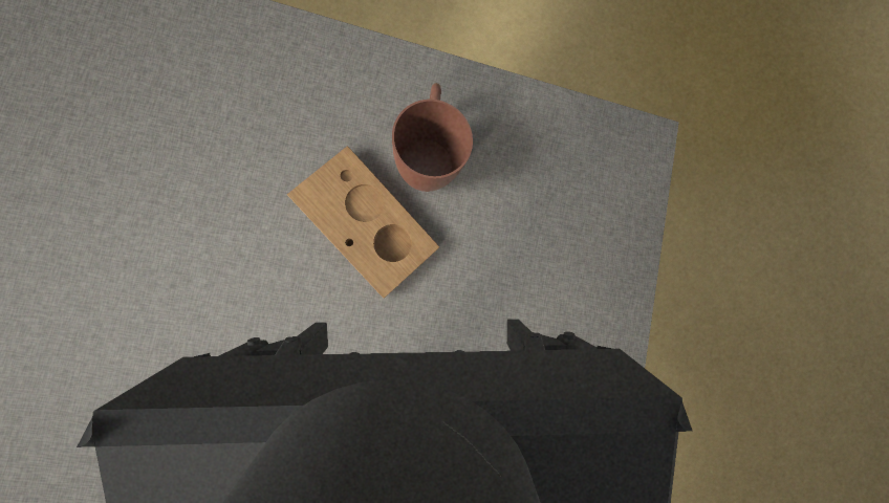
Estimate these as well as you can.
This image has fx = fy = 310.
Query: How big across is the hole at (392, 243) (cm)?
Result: ~4.2 cm
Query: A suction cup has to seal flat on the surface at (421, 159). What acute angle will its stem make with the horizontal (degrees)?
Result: ~90 deg
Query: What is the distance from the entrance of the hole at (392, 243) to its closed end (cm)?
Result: ~1.7 cm
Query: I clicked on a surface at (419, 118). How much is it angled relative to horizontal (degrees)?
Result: ~87 deg
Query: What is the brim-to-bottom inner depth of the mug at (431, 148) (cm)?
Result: ~7.5 cm
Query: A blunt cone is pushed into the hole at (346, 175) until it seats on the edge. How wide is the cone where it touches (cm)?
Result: ~1.4 cm
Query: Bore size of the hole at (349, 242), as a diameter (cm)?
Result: ~0.9 cm
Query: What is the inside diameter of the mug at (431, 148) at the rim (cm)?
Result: ~7.4 cm
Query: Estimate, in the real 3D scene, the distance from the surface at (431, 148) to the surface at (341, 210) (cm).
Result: ~13.0 cm
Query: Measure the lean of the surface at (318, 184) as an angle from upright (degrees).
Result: ~90 deg
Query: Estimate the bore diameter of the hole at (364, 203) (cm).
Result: ~4.2 cm
